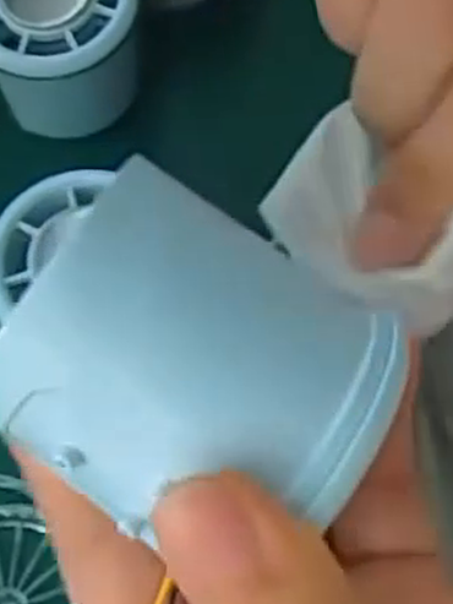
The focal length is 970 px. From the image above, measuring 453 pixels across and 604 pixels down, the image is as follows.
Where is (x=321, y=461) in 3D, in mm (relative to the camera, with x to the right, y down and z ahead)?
(14, 23, 145)

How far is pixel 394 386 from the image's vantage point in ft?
0.494

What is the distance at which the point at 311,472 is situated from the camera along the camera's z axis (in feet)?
0.474

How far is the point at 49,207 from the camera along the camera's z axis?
0.910 ft

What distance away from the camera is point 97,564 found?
17.2 centimetres

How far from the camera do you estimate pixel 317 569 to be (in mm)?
140

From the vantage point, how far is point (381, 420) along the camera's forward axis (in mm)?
148

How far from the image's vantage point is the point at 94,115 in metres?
0.342

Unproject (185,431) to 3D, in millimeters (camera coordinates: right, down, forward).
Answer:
(-6, 19, 145)

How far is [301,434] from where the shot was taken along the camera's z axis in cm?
14.5

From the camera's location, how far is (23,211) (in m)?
0.276
